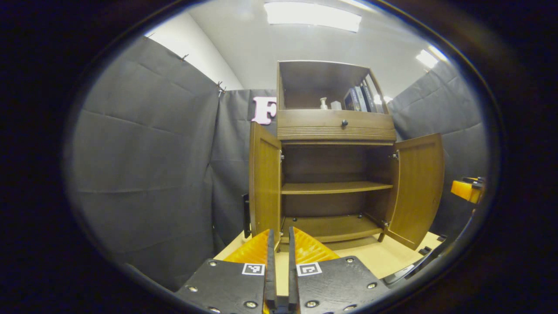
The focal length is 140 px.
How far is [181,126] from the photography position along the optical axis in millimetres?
853

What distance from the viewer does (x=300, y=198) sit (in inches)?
37.88

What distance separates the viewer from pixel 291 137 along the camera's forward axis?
24.14 inches

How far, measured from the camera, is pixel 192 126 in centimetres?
96.7

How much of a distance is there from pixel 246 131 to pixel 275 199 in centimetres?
92.5

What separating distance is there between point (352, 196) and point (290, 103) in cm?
94.0

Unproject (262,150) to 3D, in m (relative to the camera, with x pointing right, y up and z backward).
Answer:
(-0.049, 0.027, -0.415)

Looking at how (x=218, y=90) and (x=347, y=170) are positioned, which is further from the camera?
(x=218, y=90)

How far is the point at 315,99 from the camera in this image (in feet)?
3.305

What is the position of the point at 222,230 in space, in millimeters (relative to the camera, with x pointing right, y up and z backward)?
(-525, -762, -1062)

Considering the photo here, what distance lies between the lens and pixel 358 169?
0.882 metres

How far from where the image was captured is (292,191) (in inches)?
23.92

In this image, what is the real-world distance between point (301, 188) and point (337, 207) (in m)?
0.442

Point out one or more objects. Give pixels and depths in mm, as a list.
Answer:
- wooden shoe cabinet (335, 131): 587 mm

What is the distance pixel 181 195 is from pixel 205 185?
0.276m

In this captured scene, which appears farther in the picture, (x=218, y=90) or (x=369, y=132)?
(x=218, y=90)

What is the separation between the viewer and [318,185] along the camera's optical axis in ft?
2.452
